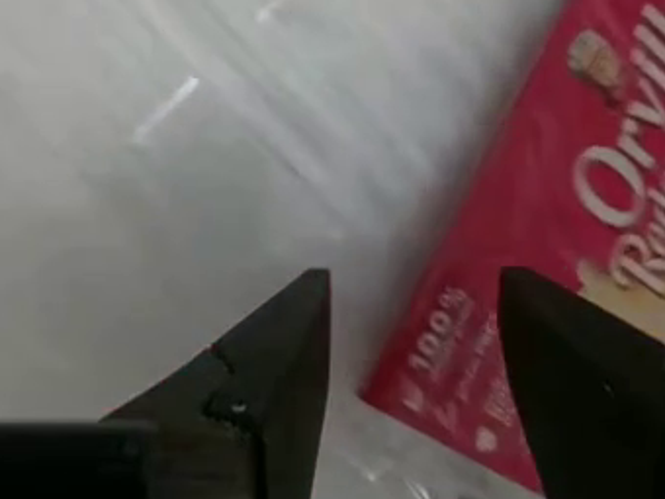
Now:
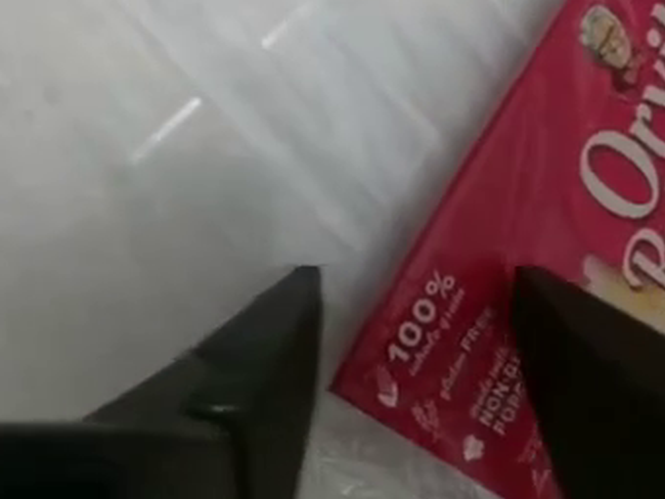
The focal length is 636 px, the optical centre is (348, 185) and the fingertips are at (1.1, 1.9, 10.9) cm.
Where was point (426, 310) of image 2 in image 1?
[441, 322]
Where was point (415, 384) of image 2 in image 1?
[436, 389]
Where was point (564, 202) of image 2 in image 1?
[559, 214]
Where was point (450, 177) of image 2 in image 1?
[457, 193]
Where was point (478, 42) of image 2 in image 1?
[465, 71]
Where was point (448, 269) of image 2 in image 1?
[459, 282]
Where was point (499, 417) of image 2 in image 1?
[507, 411]
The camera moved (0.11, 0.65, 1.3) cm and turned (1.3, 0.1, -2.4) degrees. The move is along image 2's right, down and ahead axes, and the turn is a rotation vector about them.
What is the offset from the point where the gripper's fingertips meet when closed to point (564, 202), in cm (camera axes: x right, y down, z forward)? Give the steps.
Match in image 1: (559, 214)
Lens distortion: small
Without the rotation = (559, 214) rotated by (-1.3, -0.1, 2.4) degrees = (556, 237)
Disparity in y = 237 − 202 = 35 px
Pixels from centre = 237 − 185 = 52 px
Depth = (focal length × move down − pixels from centre × move ahead) / disparity = (636 × 0.65 − 52 × 1.3) / 35 = (413.4 − 67.6) / 35 = 345.8 / 35 = 9.9 cm
Right of the camera = (x − centre x) × depth / focal length = (564 − 348) × 9.9 / 636 = 3.4 cm
Down from the camera = (y − centre y) × depth / focal length = (202 − 185) × 9.9 / 636 = 0.3 cm
From the fingertips = (right, down, depth) − fingertips = (3.4, 0.3, 9.9) − (1.1, 1.9, 10.9) = (2.3, -1.6, -1.0) cm
Is that point where the fingertips would close? no
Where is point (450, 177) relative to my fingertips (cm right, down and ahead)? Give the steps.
Match in image 1: (457, 193)
Lens distortion: small
Without the rotation = (457, 193) rotated by (-1.3, -0.1, 2.4) degrees = (455, 212)
Disparity in y = 212 − 177 = 35 px
Pixels from centre = 212 − 185 = 27 px
Depth = (focal length × move down − pixels from centre × move ahead) / disparity = (636 × 0.65 − 27 × 1.3) / 35 = (413.4 − 35.1) / 35 = 378.3 / 35 = 10.8 cm
Right of the camera = (x − centre x) × depth / focal length = (450 − 348) × 10.8 / 636 = 1.7 cm
Down from the camera = (y − centre y) × depth / focal length = (177 − 185) × 10.8 / 636 = -0.1 cm
From the fingertips = (right, down, depth) − fingertips = (1.7, -0.1, 10.8) − (1.1, 1.9, 10.9) = (0.6, -2.0, -0.1) cm
Is that point where the fingertips would close? no
